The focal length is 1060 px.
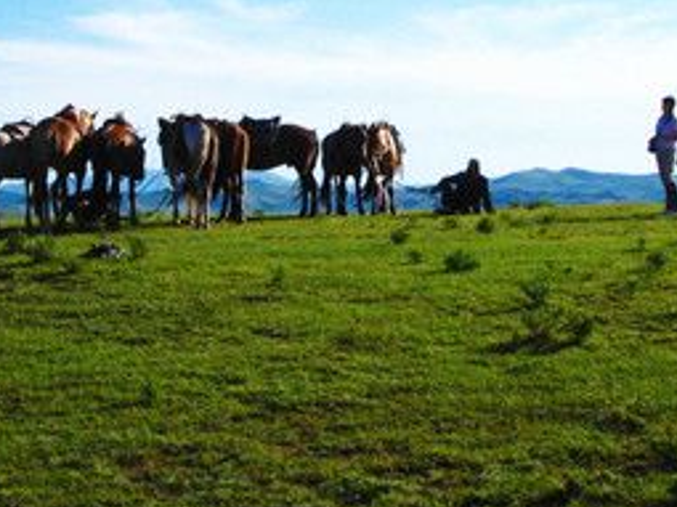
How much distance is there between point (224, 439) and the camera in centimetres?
1198

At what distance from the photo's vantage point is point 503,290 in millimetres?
17463

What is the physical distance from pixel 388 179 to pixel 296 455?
94.8 feet

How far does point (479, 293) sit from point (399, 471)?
21.9 feet

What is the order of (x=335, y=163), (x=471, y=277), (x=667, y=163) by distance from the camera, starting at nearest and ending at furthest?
(x=471, y=277) → (x=667, y=163) → (x=335, y=163)

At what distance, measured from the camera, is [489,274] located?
62.0 feet

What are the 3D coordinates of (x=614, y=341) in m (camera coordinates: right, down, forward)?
(3.73, 1.17, 14.39)

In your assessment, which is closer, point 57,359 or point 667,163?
point 57,359

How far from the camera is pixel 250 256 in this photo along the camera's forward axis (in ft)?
71.3

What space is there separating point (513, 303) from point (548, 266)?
3.03m

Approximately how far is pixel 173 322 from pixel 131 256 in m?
5.26

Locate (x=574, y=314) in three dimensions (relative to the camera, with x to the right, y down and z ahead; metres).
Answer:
(3.45, 0.88, 15.51)

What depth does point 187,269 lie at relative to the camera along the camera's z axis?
1999cm

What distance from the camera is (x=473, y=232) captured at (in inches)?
1041

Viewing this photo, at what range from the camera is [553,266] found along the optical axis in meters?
19.3

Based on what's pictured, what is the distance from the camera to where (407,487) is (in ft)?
34.9

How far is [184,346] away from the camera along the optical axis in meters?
15.2

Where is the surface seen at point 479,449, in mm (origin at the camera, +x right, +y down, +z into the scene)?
(1481, 2035, 11345)

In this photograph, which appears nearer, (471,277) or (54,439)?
(54,439)

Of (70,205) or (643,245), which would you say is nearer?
(643,245)

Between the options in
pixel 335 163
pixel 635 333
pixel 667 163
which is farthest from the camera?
pixel 335 163

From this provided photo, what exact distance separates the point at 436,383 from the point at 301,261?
323 inches

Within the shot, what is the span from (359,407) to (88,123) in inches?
788
